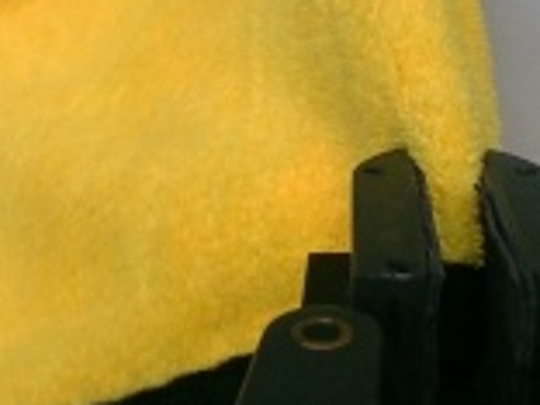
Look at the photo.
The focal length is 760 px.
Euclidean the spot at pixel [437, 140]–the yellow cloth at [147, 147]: 3.1 in
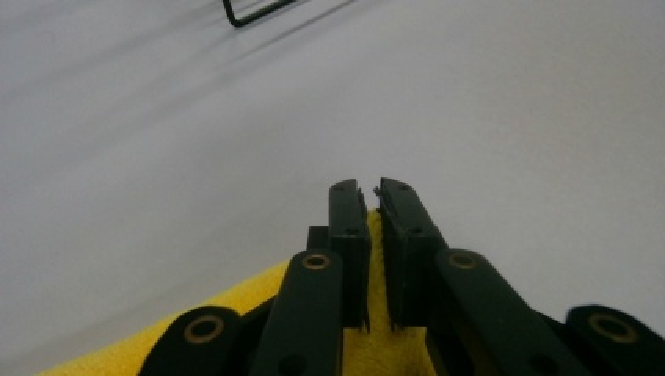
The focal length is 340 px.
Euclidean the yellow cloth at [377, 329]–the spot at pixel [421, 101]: 5.4 in
